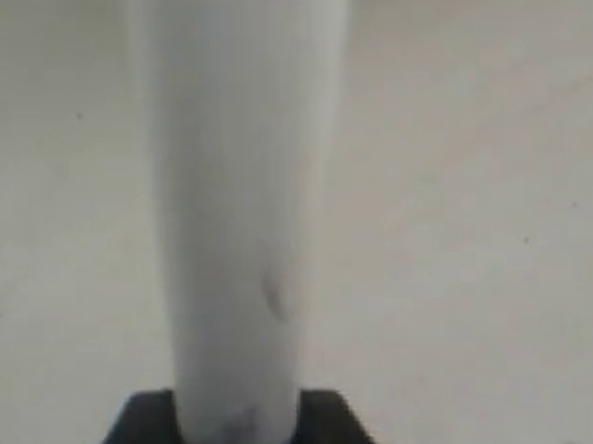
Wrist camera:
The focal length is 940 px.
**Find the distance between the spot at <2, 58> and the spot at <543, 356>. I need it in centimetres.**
14.7 cm

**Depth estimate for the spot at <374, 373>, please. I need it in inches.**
9.3 in

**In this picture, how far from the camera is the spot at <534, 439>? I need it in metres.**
0.233 m

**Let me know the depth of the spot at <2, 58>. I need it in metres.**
0.228 m

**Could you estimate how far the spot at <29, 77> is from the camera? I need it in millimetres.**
228 mm

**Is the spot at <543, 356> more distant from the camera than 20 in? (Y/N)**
N

